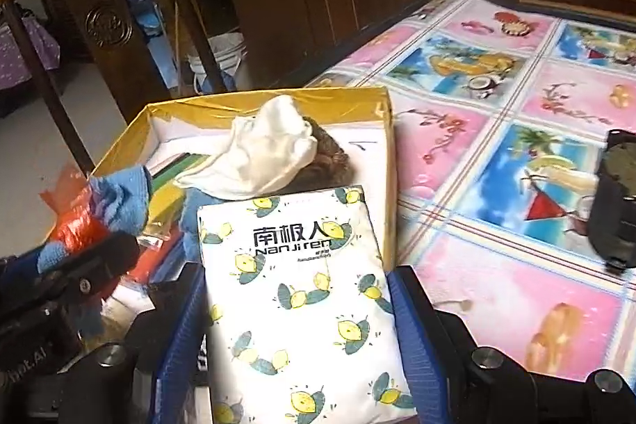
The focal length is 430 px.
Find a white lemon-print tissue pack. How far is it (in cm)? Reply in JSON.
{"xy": [303, 338], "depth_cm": 10.3}
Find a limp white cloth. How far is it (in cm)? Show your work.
Location: (268, 147)
Edge pixels: (213, 196), (300, 114)
Size in pixels = sqrt((300 - 213)^2 + (196 - 114)^2) = 120 px
Actual size ≈ 7.5 cm
Depth = focal length * actual size / size in pixels = 430 * 7.5 / 120 = 26.9 cm
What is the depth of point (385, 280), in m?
0.11
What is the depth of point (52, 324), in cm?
11.0
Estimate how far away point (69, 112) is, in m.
2.77
